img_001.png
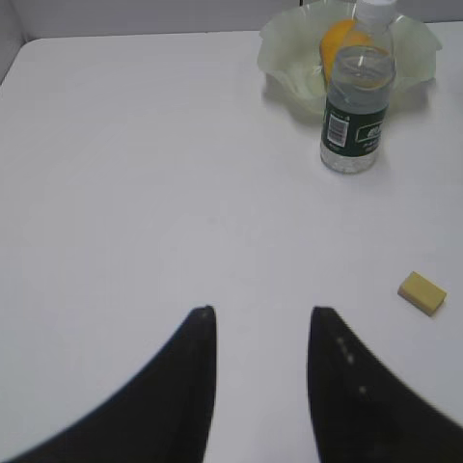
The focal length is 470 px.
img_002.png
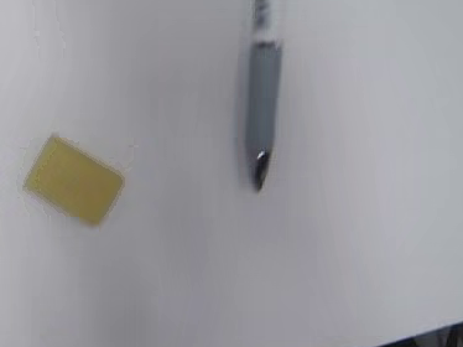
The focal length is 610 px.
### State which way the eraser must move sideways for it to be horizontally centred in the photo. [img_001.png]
left

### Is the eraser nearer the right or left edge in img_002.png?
left

